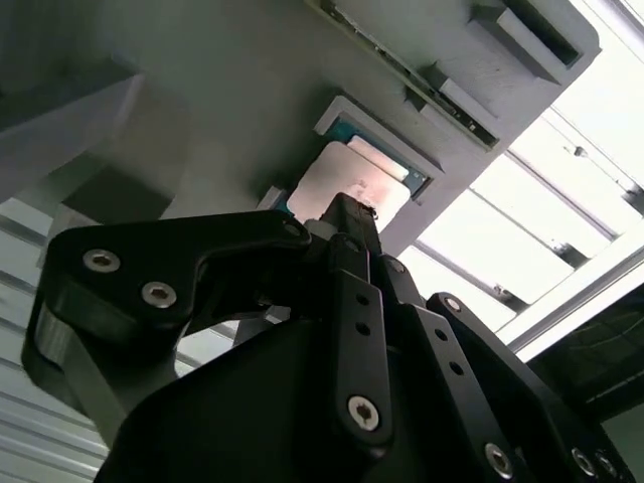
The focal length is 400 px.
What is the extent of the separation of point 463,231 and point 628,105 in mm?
87

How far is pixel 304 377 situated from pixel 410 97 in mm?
125

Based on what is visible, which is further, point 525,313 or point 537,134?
point 525,313

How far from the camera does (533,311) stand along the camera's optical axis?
0.230m

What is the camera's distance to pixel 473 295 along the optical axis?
22.6cm

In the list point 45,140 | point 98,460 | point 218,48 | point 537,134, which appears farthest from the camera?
point 98,460

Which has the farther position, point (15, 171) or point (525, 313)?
point (525, 313)

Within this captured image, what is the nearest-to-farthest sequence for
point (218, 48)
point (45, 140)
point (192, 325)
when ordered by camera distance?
point (192, 325)
point (45, 140)
point (218, 48)

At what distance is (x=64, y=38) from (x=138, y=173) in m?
0.059

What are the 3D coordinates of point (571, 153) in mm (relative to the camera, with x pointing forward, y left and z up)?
(182, -115, 40)

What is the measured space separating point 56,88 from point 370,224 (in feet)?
0.372

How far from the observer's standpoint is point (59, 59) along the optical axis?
6.28 inches

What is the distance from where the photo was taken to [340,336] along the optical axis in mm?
76

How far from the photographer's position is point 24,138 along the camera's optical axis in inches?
4.25

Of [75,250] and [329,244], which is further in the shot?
[329,244]

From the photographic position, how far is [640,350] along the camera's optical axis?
1359 millimetres

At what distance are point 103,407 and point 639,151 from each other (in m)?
0.226

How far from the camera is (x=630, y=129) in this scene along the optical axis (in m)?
0.175

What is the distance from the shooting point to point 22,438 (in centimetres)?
32.3

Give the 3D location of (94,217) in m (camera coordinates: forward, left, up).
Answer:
(0.154, 0.088, 0.008)

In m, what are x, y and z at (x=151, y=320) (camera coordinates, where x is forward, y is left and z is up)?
(0.066, 0.028, -0.014)

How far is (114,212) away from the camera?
0.538 ft

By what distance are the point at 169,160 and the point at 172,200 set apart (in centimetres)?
2.0
